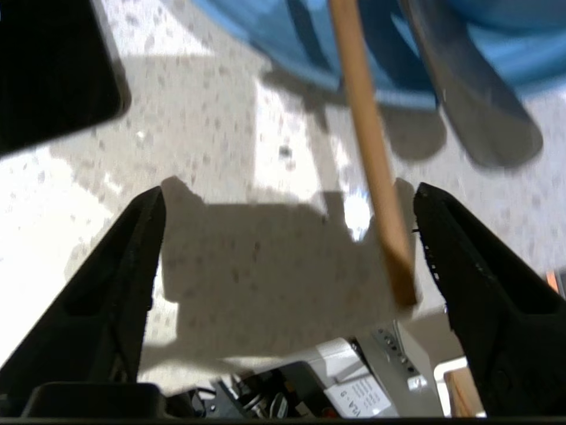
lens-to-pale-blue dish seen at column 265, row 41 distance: 12.9cm.
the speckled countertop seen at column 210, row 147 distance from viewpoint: 13.8cm.
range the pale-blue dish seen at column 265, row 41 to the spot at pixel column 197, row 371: 12.1cm.
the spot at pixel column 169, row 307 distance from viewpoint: 13.9cm.
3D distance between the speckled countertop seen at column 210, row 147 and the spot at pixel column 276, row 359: 8.3cm.
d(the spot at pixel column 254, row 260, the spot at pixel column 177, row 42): 8.4cm.
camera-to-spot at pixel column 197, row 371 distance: 14.1cm.
